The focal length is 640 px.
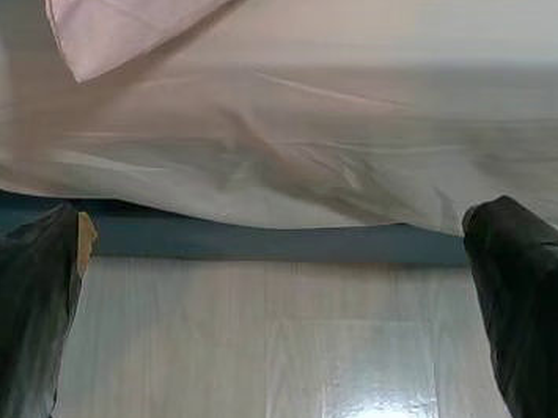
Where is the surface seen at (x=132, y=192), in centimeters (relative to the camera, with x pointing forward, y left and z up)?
(43.8, 10.2, 1.1)

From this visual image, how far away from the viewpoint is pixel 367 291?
0.753 meters

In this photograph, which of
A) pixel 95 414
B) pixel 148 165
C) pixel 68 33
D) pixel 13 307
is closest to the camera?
pixel 13 307

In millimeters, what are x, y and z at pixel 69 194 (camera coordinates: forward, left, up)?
(442, 148, 10)

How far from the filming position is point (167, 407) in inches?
26.86

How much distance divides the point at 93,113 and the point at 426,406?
0.517 meters

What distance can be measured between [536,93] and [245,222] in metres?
0.224

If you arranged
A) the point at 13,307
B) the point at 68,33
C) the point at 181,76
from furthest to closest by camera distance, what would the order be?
the point at 181,76 > the point at 68,33 > the point at 13,307

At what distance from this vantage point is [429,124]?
382 mm

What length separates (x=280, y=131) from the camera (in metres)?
0.380

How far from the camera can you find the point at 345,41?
0.340 m

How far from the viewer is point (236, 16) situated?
12.85 inches

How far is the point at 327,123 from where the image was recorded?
1.228ft

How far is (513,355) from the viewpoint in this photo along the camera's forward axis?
0.093 m

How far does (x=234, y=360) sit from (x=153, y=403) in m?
0.097

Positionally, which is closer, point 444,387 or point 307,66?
point 307,66

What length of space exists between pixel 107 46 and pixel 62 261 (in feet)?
0.562

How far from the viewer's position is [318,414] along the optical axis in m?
0.700

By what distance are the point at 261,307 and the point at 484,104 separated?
420mm

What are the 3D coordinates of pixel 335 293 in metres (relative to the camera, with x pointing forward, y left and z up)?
(0.748, -0.062, -0.095)

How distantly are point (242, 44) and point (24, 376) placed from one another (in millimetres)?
273

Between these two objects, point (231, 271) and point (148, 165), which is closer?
point (148, 165)
